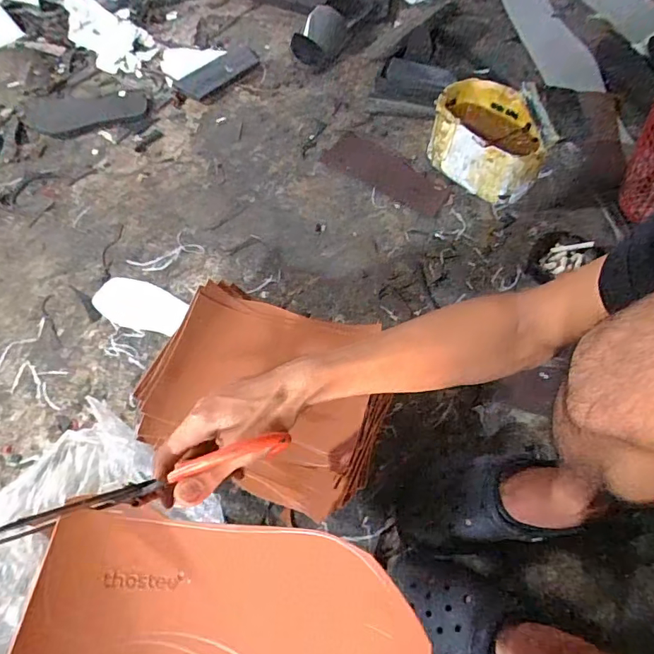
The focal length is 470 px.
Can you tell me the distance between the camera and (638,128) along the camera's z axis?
89.6 cm

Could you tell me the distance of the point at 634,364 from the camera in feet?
0.775

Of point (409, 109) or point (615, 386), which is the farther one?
point (409, 109)

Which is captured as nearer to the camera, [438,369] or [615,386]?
[615,386]

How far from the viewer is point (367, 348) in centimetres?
41.4

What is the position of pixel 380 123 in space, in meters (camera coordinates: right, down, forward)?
(0.106, -0.403, 0.942)

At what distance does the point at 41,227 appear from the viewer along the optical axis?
2.798 ft

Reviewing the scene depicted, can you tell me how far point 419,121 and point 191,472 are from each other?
0.839 meters

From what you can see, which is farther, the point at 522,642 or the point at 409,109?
the point at 409,109

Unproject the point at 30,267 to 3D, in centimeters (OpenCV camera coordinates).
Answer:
(-50.7, -10.2, 81.2)

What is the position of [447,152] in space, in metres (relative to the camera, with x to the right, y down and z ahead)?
(0.208, -0.302, 0.820)

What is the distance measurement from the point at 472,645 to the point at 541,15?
4.115ft

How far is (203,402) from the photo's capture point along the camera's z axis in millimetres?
394

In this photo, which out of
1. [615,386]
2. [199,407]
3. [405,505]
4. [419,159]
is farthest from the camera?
[419,159]

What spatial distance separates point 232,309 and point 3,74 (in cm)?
90.3

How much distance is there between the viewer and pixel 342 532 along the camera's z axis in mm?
599

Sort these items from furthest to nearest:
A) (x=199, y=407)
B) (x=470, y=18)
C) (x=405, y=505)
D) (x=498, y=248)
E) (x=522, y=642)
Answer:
(x=470, y=18) → (x=498, y=248) → (x=405, y=505) → (x=522, y=642) → (x=199, y=407)

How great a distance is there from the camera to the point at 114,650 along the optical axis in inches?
11.93

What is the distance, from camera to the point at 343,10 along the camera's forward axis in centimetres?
104.5

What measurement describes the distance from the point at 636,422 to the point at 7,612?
65.3 centimetres

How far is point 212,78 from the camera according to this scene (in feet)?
3.311

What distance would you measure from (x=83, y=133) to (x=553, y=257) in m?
0.921

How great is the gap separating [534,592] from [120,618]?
1.607 ft
